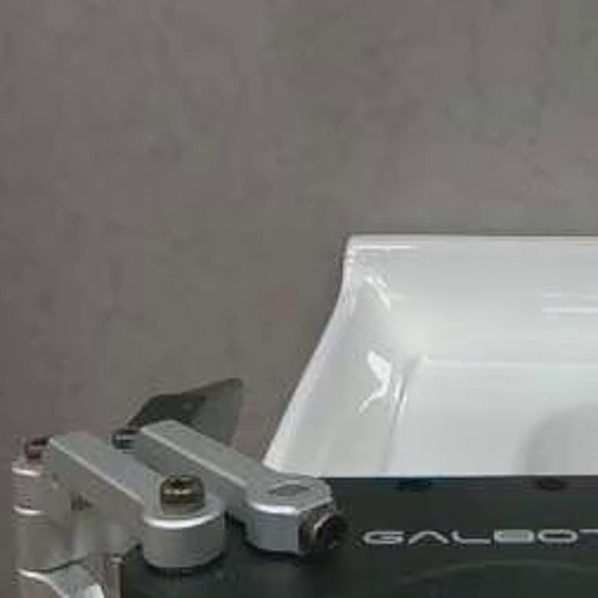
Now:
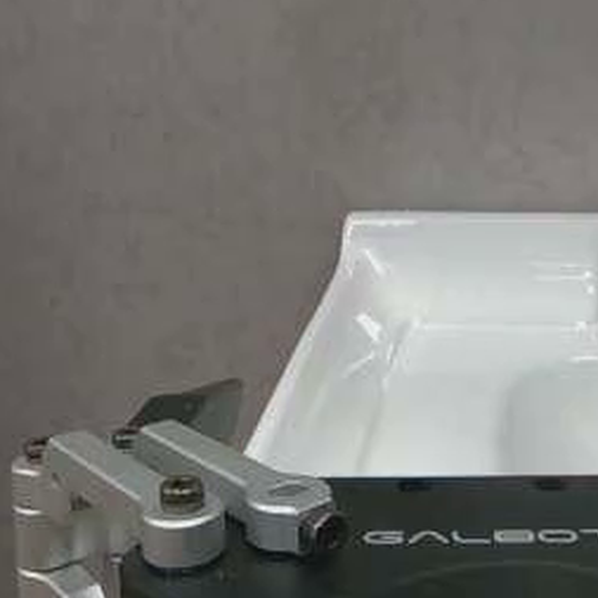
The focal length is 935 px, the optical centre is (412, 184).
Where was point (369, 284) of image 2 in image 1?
[374, 314]
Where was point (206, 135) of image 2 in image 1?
[197, 151]
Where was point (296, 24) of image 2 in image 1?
[294, 31]
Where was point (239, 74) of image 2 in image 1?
[232, 85]
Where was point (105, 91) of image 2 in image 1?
[87, 102]
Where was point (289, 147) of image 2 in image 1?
[286, 164]
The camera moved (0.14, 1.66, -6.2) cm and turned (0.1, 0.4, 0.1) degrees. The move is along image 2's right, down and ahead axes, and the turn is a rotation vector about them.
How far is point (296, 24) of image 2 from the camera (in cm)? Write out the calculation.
In image 1: (294, 31)
Lens distortion: small
With the camera's turn undone = (294, 31) rotated by (-0.1, -0.4, -0.1) degrees = (287, 33)
Disparity in x = 287 − 296 = -9 px, too small to triangulate
Estimated depth ≈ 76.7 cm
